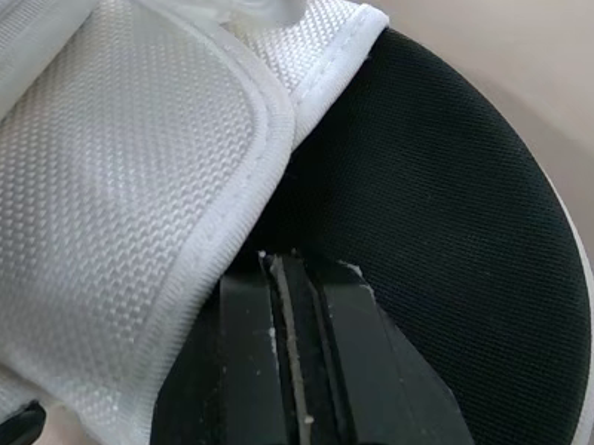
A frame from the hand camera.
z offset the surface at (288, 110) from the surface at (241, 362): 0.036 meters.
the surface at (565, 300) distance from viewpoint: 0.102 meters.
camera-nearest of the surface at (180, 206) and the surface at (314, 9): The surface at (180, 206).
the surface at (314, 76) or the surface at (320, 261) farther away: The surface at (314, 76).
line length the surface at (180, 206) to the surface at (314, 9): 0.055 meters.
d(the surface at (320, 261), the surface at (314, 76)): 0.039 meters.
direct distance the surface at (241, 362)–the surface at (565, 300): 0.064 meters.
